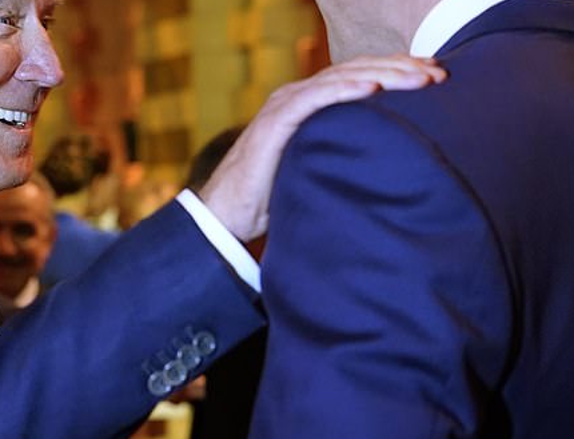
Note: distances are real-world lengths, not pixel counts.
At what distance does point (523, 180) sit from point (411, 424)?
0.24 metres

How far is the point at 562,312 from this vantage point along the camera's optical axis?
4.71 feet

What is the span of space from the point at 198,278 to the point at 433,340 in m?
0.34

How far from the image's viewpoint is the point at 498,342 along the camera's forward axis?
138cm

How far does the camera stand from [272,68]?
971cm

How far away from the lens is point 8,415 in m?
1.58

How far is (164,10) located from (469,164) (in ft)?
30.9

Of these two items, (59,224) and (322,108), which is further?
(59,224)

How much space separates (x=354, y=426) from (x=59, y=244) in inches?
202

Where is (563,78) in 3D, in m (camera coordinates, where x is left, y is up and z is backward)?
(-0.25, 0.13, -1.54)

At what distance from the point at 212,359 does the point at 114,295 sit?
0.11 m

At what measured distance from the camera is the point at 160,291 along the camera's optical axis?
5.26 feet

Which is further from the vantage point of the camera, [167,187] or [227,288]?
[167,187]

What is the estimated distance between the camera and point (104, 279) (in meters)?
1.62

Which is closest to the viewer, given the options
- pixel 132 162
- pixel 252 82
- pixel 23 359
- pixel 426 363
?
pixel 426 363

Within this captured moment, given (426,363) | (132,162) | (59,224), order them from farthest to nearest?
(132,162) > (59,224) > (426,363)

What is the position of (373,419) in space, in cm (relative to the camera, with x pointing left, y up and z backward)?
(-7, -16, -133)

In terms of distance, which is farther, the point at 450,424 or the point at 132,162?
the point at 132,162

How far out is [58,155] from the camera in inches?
337

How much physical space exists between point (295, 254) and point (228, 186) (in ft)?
0.77

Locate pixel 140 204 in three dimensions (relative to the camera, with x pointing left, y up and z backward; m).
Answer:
(0.68, 0.07, -7.80)

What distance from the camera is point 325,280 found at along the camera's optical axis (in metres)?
1.37

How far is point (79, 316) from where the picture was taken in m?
1.61
